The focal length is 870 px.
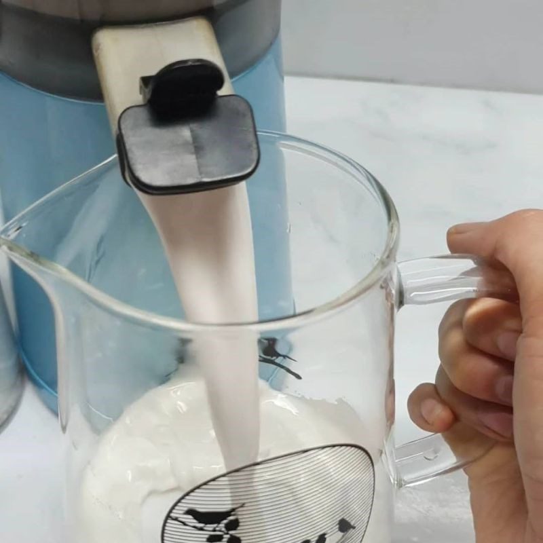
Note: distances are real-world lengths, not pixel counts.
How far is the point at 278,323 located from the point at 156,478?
0.30 feet

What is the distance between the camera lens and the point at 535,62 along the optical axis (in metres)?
0.59

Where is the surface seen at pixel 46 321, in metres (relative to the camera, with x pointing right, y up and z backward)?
(-0.10, -0.02, -0.39)

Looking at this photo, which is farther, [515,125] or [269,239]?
[515,125]

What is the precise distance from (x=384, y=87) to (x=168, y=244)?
0.40m

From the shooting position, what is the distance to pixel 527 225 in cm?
31

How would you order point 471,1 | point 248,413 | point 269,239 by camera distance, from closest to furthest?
point 248,413, point 269,239, point 471,1

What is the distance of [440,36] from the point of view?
1.89ft

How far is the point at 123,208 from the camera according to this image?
33 cm

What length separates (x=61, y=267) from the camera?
0.84 ft

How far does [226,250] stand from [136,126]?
0.15 feet

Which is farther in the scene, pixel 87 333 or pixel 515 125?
pixel 515 125

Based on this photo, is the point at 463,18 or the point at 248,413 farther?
the point at 463,18

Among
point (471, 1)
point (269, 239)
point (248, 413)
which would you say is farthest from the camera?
point (471, 1)

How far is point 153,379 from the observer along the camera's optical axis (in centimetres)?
30

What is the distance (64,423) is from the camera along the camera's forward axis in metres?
0.30

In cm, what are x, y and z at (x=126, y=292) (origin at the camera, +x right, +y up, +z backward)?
(-6, -1, -34)

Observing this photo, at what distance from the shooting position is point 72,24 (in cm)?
29

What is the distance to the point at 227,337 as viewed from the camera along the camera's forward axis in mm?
242

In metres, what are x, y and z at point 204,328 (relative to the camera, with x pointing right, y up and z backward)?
(-0.02, -0.02, -0.23)

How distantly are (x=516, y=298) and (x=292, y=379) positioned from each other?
0.08 metres

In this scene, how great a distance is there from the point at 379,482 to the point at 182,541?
72 mm

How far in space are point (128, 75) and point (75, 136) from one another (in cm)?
6
